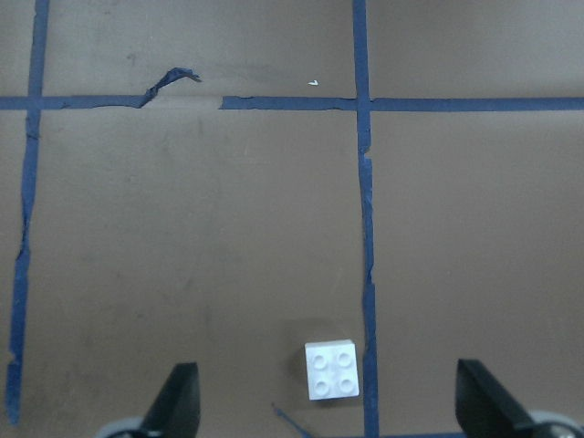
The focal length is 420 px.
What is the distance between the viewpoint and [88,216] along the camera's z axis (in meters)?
0.294

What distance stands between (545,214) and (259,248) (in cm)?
20.9

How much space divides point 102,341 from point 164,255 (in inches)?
2.74

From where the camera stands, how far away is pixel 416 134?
0.311 metres

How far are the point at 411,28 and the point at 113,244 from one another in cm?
27.1

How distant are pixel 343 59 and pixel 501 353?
23.9cm

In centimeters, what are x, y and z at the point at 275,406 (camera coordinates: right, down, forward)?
(-1.5, 12.7, 28.2)

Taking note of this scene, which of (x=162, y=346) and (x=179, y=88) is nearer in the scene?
(x=162, y=346)

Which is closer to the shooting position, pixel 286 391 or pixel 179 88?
pixel 286 391

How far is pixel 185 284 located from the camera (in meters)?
0.290

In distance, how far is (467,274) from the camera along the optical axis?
0.299 m

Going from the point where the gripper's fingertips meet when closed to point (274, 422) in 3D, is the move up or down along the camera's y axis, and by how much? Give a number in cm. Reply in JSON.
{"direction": "down", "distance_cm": 7.7}

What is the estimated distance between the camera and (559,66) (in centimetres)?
32.2

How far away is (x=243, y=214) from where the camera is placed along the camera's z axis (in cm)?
29.8

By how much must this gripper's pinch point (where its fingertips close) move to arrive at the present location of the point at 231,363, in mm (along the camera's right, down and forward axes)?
(-55, 39, 125)

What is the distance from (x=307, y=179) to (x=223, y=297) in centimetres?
10.2

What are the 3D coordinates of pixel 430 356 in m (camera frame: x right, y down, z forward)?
(0.091, 0.097, 0.290)

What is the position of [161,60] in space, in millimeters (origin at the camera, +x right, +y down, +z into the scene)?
(-100, -115, 310)

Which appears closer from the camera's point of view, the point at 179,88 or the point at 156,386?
the point at 156,386

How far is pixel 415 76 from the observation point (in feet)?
1.038

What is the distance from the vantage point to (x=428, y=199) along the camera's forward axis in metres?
0.305

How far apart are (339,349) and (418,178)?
0.133 metres

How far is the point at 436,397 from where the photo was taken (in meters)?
0.287

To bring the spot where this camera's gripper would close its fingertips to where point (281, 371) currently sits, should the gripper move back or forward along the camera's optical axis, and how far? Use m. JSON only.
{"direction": "forward", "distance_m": 0.126}

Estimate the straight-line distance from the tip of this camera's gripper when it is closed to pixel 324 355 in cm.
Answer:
11.2
